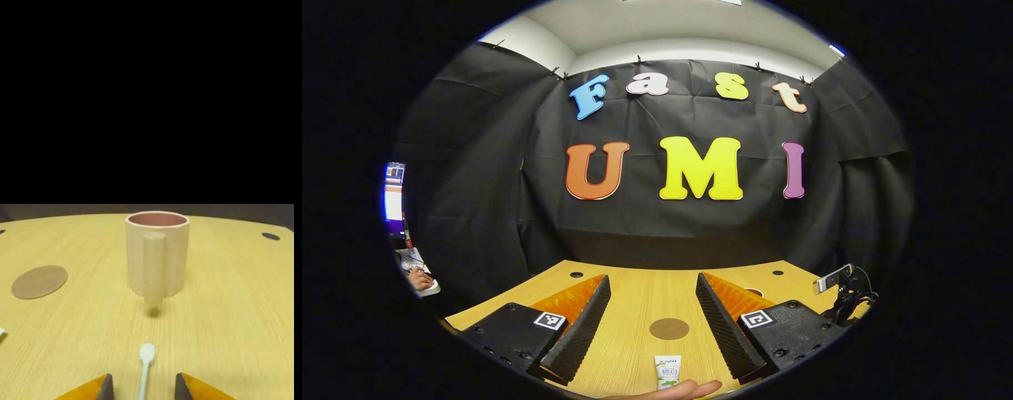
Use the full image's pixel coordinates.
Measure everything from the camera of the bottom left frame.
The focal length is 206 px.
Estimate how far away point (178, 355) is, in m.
0.177
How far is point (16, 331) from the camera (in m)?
0.188
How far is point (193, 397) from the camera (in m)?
0.105
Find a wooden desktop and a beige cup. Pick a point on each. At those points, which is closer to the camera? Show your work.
Wooden desktop: at (280, 322), depth ≈ 20.6 cm
Beige cup: at (156, 255), depth ≈ 18.4 cm
Depths: 18.4 < 20.6
Answer: beige cup
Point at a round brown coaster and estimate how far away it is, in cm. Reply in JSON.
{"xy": [40, 281], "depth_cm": 27.2}
